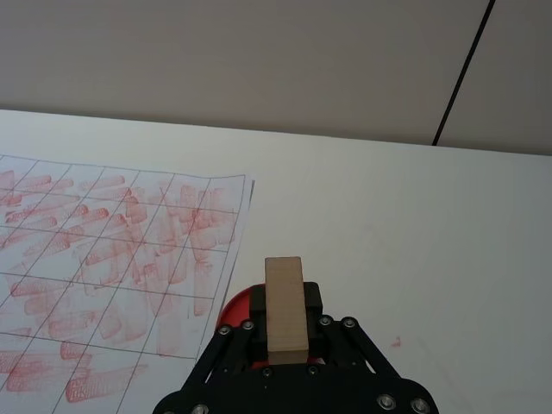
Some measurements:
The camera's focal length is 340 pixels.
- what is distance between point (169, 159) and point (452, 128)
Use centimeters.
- They're about 29.6 centimetres apart.
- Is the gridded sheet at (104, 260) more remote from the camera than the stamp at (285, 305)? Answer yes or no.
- yes
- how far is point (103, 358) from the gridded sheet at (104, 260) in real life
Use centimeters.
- I'd say 7.0 centimetres.
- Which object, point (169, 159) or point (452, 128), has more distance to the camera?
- My answer is point (452, 128).
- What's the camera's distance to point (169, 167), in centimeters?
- Depth: 30.5 centimetres.
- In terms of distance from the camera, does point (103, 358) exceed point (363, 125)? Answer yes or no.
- no
